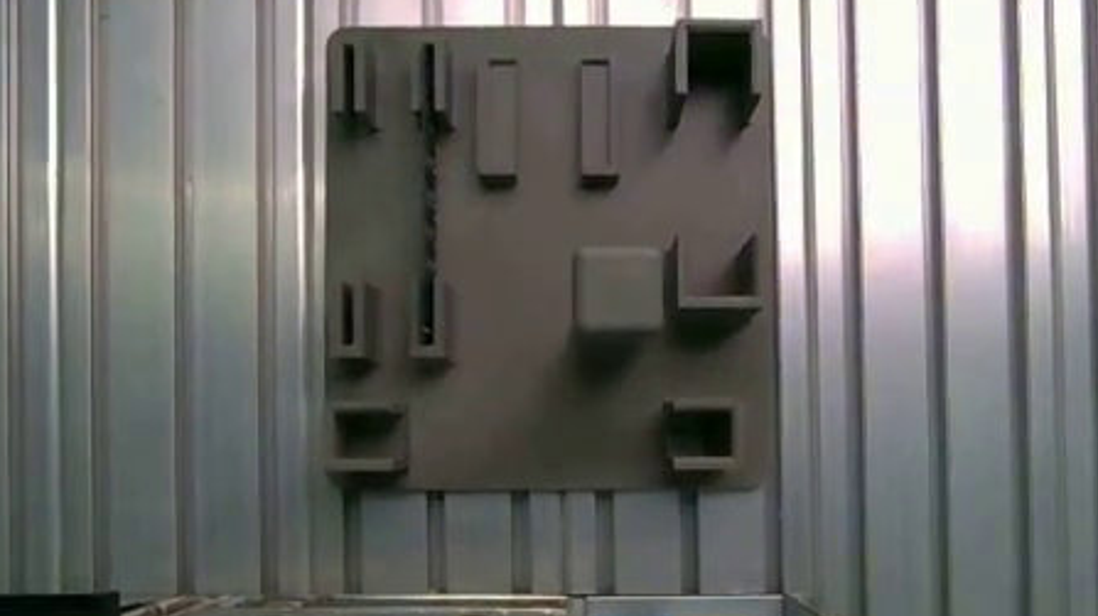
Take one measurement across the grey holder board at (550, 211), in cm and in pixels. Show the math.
True span ≈ 21.2 cm
Endpoints: (550, 30), (550, 487)
Span in the image = 487 − 30 = 457 px
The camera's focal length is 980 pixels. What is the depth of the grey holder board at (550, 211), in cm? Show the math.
Depth = focal length × true span / span in the image = 980 × 21.2 / 457 = 45.5 cm
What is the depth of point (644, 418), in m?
0.451
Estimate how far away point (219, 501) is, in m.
0.454
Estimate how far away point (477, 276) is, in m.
0.448
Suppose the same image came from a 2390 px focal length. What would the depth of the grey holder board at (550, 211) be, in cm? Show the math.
Depth = focal length × true span / span in the image = 2390 × 21.2 / 457 = 110.9 cm
